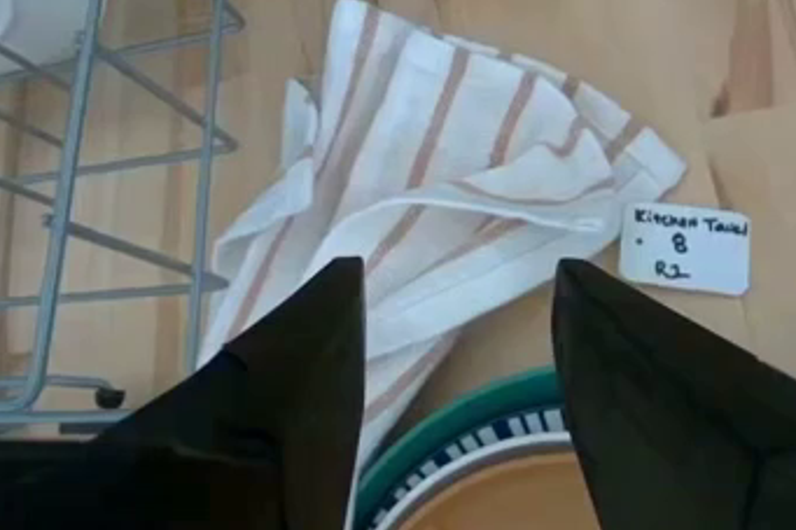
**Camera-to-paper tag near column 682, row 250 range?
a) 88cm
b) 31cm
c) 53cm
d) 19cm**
b) 31cm

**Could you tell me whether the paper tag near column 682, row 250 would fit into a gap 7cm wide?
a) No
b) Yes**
b) Yes

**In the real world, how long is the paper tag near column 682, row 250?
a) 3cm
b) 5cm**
b) 5cm

